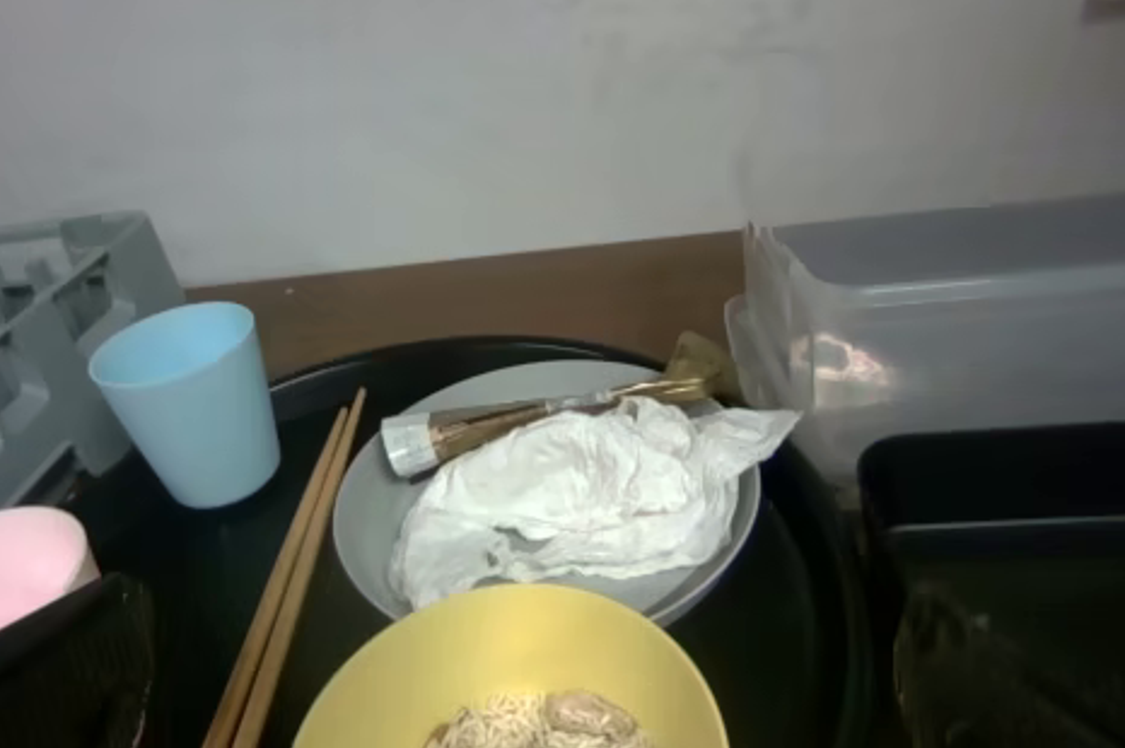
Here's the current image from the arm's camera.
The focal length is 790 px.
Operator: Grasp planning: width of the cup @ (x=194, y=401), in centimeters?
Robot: 6.6
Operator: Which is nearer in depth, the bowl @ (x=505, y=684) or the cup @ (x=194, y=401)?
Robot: bowl
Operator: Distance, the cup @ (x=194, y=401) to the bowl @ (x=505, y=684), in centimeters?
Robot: 19.8
